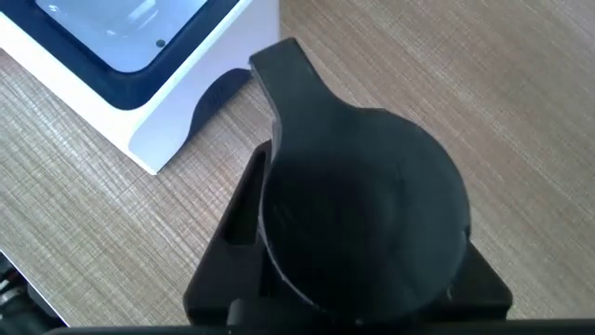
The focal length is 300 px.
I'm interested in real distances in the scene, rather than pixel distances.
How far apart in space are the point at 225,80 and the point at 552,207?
213 mm

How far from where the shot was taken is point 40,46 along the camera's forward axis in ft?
0.371

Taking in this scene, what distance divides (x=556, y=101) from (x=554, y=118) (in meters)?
0.013

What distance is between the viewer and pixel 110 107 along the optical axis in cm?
11.2

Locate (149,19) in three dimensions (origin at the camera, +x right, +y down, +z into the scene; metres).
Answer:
(-0.060, -0.061, 0.122)

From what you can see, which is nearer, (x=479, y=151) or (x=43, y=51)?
(x=43, y=51)

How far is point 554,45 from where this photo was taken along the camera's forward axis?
0.215 m

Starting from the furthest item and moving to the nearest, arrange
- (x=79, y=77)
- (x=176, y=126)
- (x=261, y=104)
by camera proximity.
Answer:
(x=261, y=104)
(x=176, y=126)
(x=79, y=77)

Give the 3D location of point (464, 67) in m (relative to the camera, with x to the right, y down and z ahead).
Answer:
(0.114, -0.067, 0.202)

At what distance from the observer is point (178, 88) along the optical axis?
0.122 meters

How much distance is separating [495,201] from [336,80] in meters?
0.124

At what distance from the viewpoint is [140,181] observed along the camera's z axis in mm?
165

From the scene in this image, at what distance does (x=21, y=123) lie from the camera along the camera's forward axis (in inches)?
6.53

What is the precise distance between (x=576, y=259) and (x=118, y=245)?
0.880ft

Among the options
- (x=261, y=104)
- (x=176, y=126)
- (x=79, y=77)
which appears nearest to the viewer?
(x=79, y=77)

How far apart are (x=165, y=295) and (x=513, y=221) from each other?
207mm

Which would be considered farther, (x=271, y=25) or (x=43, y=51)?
(x=271, y=25)

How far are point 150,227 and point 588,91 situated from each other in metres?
0.301

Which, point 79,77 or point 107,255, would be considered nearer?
point 79,77

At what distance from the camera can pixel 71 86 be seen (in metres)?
0.118

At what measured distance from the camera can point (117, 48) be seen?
0.391 feet

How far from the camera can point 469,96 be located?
7.79 inches

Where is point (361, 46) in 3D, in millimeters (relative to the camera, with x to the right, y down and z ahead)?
(43, -79, 196)
